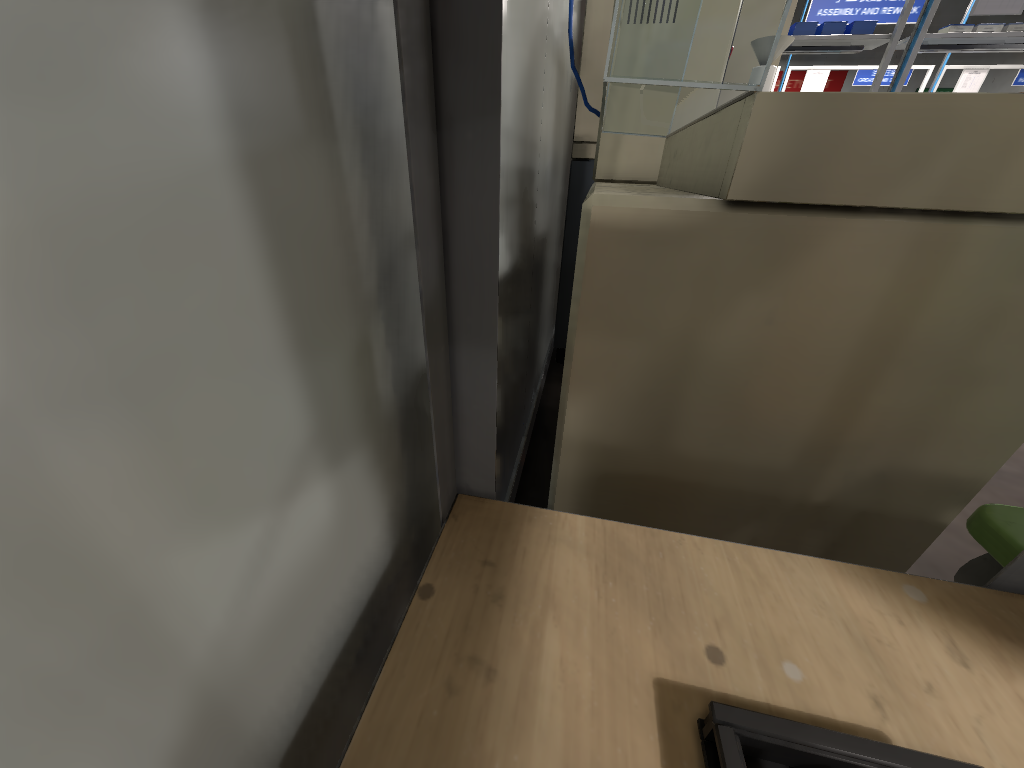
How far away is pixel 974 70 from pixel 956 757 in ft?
21.139

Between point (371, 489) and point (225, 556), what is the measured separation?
10.7 cm

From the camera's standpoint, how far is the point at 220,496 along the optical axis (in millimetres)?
137

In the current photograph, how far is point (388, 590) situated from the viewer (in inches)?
11.67

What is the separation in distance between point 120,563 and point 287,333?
0.300ft

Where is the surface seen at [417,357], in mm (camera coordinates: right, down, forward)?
(-75, -21, 295)

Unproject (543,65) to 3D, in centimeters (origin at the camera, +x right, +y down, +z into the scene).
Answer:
(5.7, -57.7, 67.5)

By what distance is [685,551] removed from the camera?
29.1 cm

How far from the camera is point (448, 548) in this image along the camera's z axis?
28.6 centimetres

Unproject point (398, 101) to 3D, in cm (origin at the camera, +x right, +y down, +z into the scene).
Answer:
(-6.7, -16.8, 22.1)

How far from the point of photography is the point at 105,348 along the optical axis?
9.8cm

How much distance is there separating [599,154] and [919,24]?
8.031 ft

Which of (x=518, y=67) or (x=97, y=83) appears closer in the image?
(x=97, y=83)

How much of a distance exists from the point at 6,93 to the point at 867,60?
11256 mm

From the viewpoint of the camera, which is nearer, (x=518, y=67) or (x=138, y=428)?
(x=138, y=428)

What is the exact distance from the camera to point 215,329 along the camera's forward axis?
0.127 meters

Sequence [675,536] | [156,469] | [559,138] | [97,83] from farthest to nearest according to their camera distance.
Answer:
[559,138] > [675,536] > [156,469] > [97,83]

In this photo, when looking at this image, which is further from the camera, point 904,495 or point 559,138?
point 559,138

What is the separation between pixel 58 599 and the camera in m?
0.095

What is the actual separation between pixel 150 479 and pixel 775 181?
456mm

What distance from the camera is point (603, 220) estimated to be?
0.372 meters

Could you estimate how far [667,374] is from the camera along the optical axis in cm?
43.7

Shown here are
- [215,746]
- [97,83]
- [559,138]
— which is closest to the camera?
[97,83]
